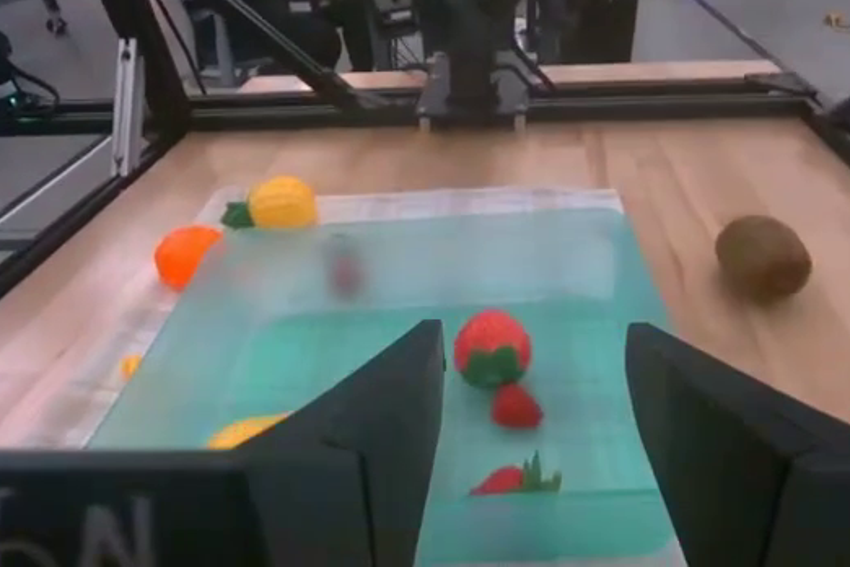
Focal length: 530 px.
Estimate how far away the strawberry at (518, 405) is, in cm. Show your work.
True span: about 2.4 cm
Opposite edges: (492, 405), (538, 405)
Apparent span = 538 - 492 = 46 px
Distance from the camera = focal length * true span / apparent span = 530 * 2.4 / 46 = 27.7 cm
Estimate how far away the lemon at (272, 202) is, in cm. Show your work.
True span: about 5.1 cm
Opposite edges: (248, 202), (315, 202)
Apparent span = 315 - 248 = 67 px
Distance from the camera = focal length * true span / apparent span = 530 * 5.1 / 67 = 40.3 cm
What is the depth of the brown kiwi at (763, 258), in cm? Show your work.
True span: about 6.0 cm
Opposite edges: (743, 217), (783, 297)
Apparent span = sqrt((783 - 743)^2 + (297 - 217)^2) = 89 px
Distance from the camera = focal length * true span / apparent span = 530 * 6.0 / 89 = 35.7 cm
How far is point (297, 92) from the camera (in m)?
0.657
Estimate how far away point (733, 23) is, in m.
3.746
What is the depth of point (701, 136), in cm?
56.2
